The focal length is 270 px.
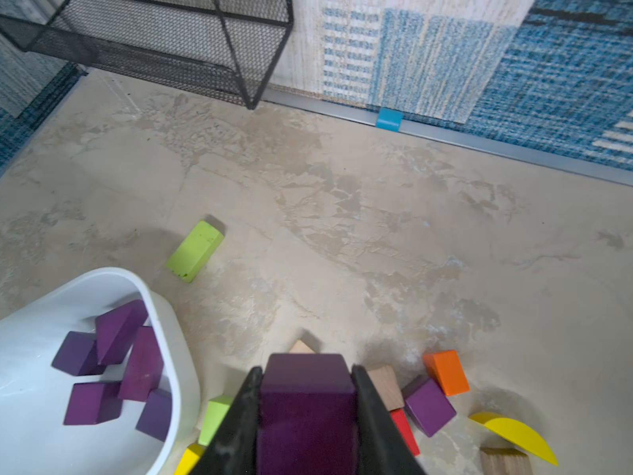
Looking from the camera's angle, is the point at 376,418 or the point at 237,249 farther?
the point at 237,249

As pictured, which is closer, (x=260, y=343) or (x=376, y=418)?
(x=376, y=418)

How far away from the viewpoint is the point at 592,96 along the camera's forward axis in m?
0.289

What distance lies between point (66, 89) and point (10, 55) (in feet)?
0.263

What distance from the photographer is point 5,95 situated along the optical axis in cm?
39.0

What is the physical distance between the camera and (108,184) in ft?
1.114

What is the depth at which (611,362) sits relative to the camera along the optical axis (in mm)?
247

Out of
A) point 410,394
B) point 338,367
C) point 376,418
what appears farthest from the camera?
point 410,394

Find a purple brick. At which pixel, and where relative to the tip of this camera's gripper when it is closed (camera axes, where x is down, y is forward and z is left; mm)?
(307, 395), offset (-6, -16, 0)

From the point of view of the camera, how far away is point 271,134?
35.6 centimetres

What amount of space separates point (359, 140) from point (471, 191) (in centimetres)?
14.4

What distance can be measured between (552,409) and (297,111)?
402mm

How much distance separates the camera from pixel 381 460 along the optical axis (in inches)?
2.44

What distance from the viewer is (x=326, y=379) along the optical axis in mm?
85

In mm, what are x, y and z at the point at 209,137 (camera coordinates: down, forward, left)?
(-128, 359, 148)

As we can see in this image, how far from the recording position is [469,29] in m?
0.274

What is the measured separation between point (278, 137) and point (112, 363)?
0.296 metres

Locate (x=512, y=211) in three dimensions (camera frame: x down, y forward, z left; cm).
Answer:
(-2.7, 30.2, -21.5)
